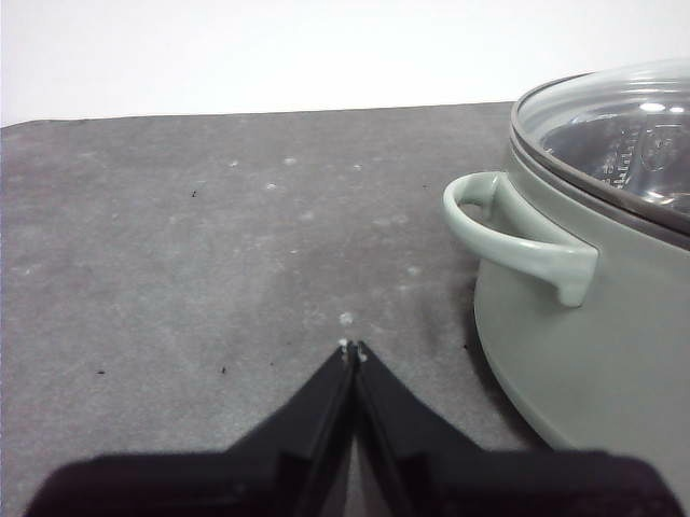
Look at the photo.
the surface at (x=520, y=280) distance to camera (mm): 207
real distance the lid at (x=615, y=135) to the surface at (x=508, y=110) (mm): 431
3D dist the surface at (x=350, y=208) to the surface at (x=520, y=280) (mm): 273
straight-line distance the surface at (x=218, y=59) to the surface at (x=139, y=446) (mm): 580
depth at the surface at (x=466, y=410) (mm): 263
